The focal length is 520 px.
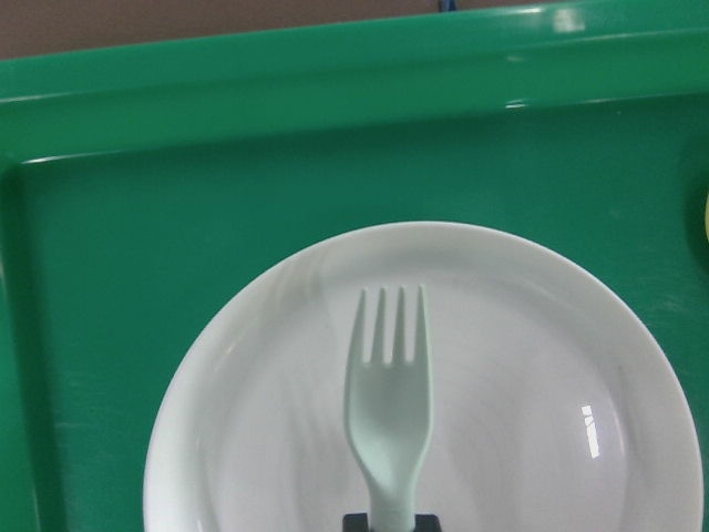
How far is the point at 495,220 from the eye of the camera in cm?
19.0

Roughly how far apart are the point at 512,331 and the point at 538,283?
0.065ft

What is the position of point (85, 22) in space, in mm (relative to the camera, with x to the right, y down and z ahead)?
(-98, -90, 187)

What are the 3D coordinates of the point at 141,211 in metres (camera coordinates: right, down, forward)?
(-0.077, -0.021, 0.185)

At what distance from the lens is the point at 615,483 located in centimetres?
18.1

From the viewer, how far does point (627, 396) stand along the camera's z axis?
0.593 ft

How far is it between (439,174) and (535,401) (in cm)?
8.9

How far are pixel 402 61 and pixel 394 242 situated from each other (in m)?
0.06

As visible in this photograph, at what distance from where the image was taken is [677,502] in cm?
17.5

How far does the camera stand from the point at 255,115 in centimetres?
17.5

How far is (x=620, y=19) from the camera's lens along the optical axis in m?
0.16

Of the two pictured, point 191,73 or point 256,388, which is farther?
point 256,388

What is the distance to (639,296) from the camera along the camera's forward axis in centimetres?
19.1

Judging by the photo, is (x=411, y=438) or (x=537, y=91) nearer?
(x=411, y=438)

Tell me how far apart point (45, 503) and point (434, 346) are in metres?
0.15

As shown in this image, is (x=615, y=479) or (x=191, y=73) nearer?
(x=191, y=73)

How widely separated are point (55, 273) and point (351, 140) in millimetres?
117

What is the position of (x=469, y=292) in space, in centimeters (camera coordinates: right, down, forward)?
(4.0, 0.8, 18.3)

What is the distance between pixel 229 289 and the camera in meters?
0.19

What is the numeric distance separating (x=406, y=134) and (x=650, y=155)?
9.2 cm

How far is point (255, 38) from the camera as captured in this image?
156mm
